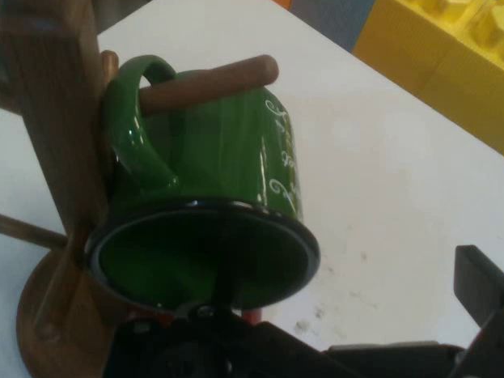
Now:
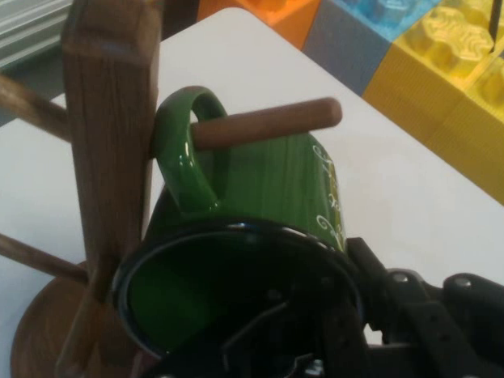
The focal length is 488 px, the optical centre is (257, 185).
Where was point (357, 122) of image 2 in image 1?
[343, 76]
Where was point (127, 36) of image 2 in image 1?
[52, 9]
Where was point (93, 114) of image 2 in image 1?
[35, 88]
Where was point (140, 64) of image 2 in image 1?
[68, 36]
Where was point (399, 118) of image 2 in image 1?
[392, 69]
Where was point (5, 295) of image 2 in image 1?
[6, 270]
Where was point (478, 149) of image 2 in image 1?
[472, 94]
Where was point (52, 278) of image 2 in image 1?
[47, 251]
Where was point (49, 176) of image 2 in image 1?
hidden
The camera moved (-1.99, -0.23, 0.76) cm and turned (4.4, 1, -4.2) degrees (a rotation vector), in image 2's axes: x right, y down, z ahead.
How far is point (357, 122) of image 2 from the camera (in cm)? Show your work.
Match in image 1: (343, 76)
Lens distortion: small
With the camera's turn undone = (343, 76) rotated by (-4.4, -1, 4.2) degrees = (339, 121)
Parallax in x = 339 - 357 = -18 px
Pixels from centre = 339 - 257 = 82 px
Depth = (focal length × move right - pixels from centre × move ahead) / parallax = (488 × (-1.99) - 82 × 0.76) / (-18) = (-971.12 - 62.32) / (-18) = -1033.44 / (-18) = 57.4 cm
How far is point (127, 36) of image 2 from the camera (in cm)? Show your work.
Match in image 1: (52, 9)
Lens distortion: small
With the camera's turn undone = (52, 9) rotated by (-4.4, -1, 4.2) degrees = (59, 35)
Parallax in x = 59 - 127 = -68 px
Pixels from centre = 59 - 257 = -198 px
Depth = (focal length × move right - pixels from centre × move ahead) / parallax = (488 × (-1.99) - (-198) × 0.76) / (-68) = (-971.12 - (-150.48)) / (-68) = -820.64 / (-68) = 12.1 cm
